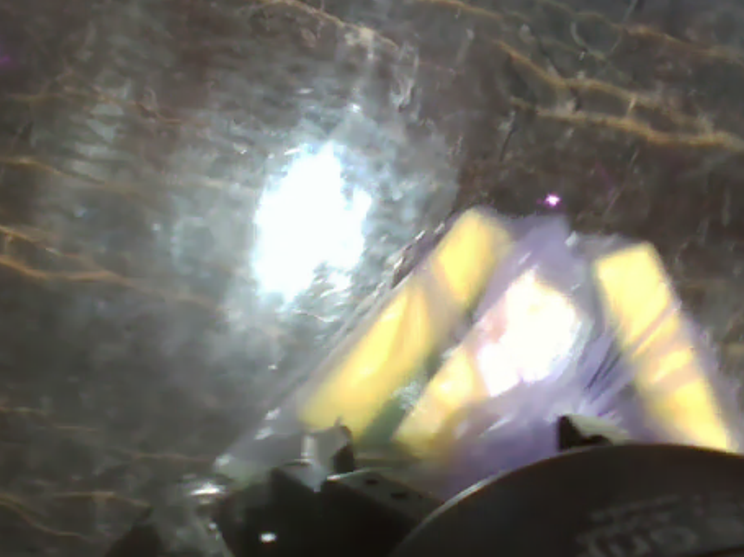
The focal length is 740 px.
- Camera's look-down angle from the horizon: 83°
